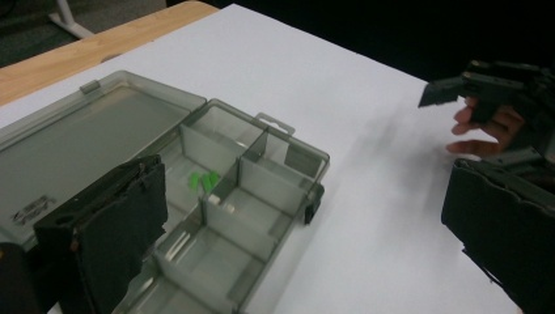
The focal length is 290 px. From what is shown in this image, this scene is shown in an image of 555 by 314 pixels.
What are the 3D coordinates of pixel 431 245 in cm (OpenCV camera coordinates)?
(14.1, 8.1, 25.9)

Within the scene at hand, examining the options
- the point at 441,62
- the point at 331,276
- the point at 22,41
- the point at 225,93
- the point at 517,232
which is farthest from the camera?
the point at 22,41

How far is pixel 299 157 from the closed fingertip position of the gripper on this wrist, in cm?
15.9

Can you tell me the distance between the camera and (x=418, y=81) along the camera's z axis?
44.8 cm

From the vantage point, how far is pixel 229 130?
29.5 cm

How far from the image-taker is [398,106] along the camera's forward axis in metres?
0.395

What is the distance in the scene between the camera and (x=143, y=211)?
0.249 ft

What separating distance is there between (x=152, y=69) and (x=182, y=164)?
0.547ft

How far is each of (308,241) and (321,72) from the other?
0.884 ft

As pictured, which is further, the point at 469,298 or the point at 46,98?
the point at 46,98

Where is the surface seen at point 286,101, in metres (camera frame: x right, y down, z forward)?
(0.011, -0.072, 0.364)

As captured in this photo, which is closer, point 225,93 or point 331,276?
point 331,276

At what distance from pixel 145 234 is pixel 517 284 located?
94 millimetres

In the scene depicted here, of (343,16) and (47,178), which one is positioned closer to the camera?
(47,178)

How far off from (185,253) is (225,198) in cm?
5.8

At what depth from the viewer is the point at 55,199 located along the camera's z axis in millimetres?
218

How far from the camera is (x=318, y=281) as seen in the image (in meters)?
0.221

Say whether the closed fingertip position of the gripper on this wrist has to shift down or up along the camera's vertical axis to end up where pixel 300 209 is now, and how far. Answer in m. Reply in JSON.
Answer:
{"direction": "down", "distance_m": 0.032}

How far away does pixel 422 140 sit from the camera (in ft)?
1.161

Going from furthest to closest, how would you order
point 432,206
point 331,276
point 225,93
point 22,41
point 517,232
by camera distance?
1. point 22,41
2. point 225,93
3. point 432,206
4. point 331,276
5. point 517,232

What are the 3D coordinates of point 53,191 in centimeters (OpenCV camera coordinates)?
(-18.1, 2.8, 22.8)

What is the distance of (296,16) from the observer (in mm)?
717

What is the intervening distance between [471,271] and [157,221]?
0.276 meters

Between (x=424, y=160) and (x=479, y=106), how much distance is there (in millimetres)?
83

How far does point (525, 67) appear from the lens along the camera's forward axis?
25.5cm

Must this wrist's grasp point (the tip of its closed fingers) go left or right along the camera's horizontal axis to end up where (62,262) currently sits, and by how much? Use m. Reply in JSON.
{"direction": "left", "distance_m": 0.051}

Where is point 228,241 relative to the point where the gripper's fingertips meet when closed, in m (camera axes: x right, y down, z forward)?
(-0.049, 0.061, 0.116)
